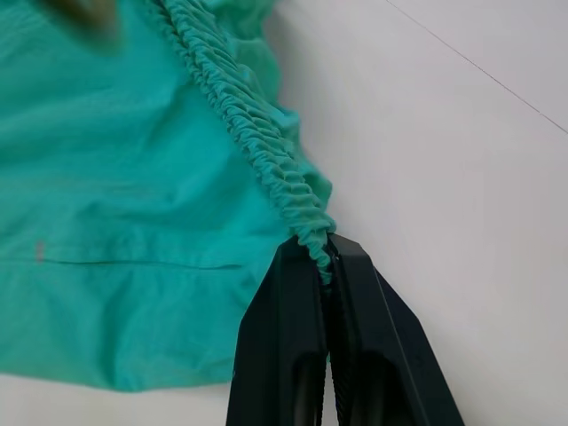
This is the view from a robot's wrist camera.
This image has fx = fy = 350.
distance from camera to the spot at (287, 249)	8 cm.
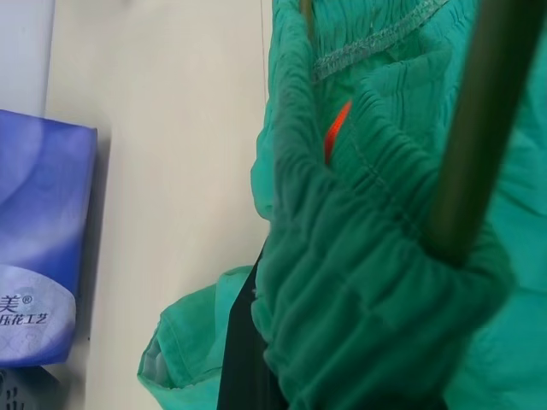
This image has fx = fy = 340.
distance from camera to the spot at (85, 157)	35 cm.
